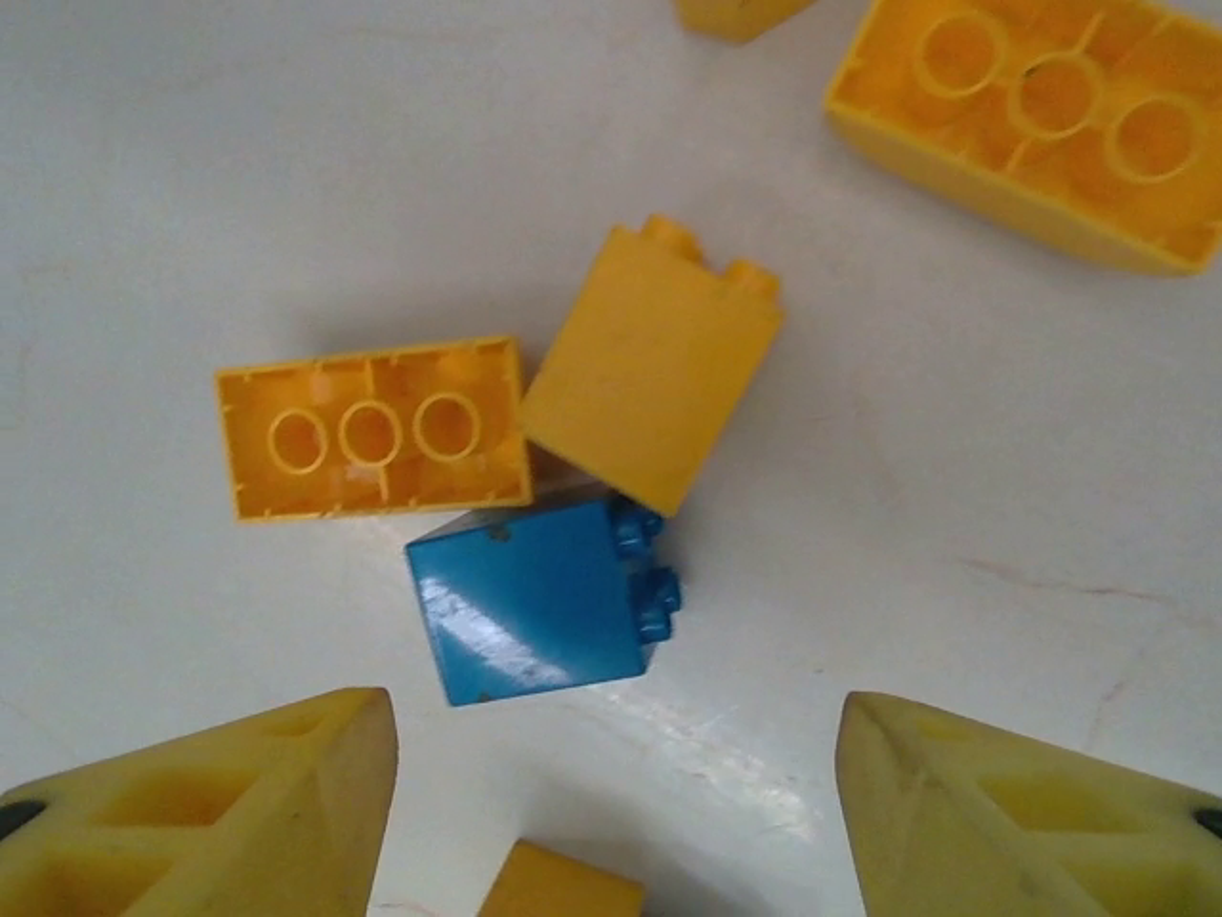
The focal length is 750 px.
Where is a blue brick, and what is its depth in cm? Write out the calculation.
Position in the image: (535, 602)
Endpoints: (422, 618), (676, 575)
Size in the image = sqrt((676 - 422)^2 + (618 - 575)^2) = 258 px
True size: about 4.9 cm
Depth = focal length * true size / size in the image = 750 * 4.9 / 258 = 14.2 cm
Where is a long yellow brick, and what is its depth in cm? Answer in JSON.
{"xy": [373, 436], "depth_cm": 14.8}
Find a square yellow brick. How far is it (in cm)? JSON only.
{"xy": [650, 363], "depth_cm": 12.3}
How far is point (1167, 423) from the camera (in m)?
0.136
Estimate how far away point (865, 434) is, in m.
0.147
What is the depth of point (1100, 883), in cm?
5.8
